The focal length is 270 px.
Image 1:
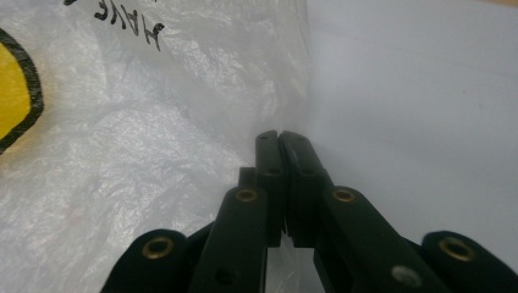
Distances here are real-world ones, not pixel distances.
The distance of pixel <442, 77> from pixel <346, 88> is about 4.9 cm.
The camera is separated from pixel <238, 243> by 5.6 cm.
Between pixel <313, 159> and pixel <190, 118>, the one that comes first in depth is pixel <313, 159>.
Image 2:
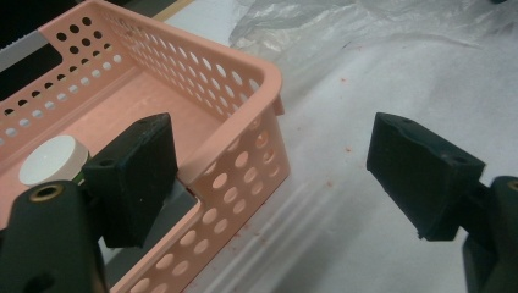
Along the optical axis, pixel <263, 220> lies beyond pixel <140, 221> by 9.3 cm.
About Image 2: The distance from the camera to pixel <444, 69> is 20.0 cm.
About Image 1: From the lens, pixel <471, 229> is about 10.5 cm away.
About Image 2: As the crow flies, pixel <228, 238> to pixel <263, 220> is 2.4 cm.
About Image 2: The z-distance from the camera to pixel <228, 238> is 16.4 cm.
